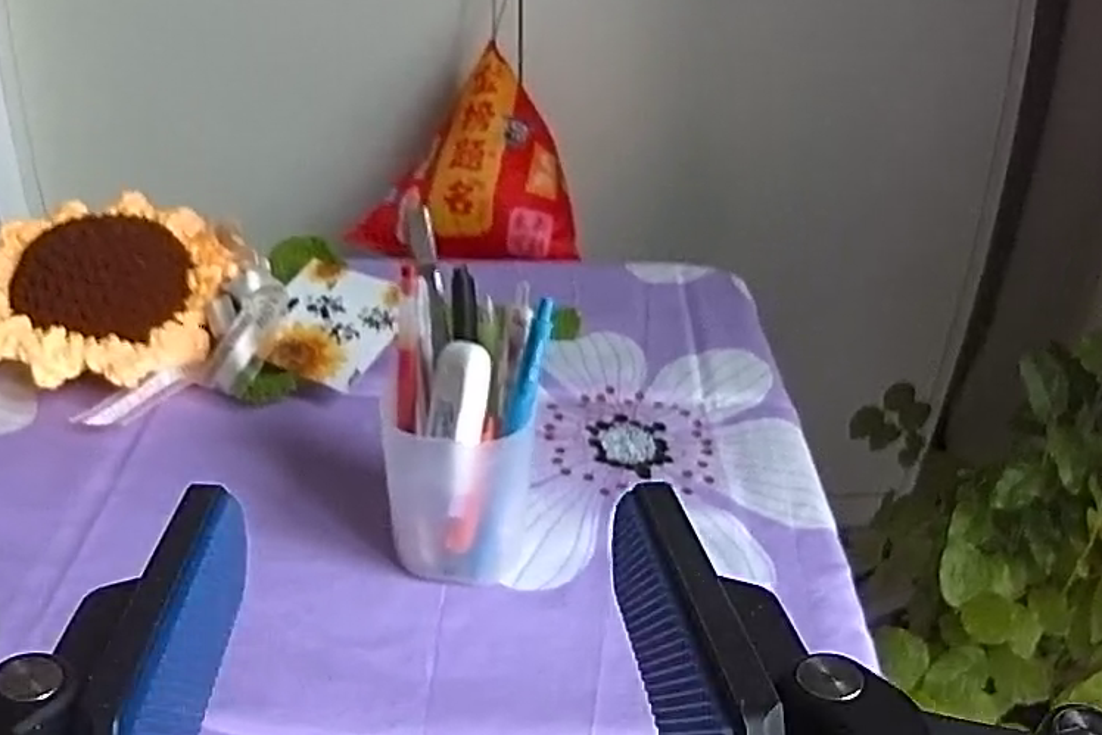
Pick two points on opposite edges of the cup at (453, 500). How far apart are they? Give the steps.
True size ≈ 6.2 cm
Opposite edges: (390, 500), (524, 502)
Apparent size = √((524 - 390)² + (502 - 500)²) = 134 px
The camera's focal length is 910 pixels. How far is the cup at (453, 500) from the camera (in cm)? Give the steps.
Depth = focal length · true size / apparent size = 910 · 6.2 / 134 = 42.1 cm
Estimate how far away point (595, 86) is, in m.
0.839
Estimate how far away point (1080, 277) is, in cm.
77.3
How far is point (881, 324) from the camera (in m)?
0.938
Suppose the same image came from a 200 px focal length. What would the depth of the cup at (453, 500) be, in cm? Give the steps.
Depth = focal length · true size / apparent size = 200 · 6.2 / 134 = 9.3 cm
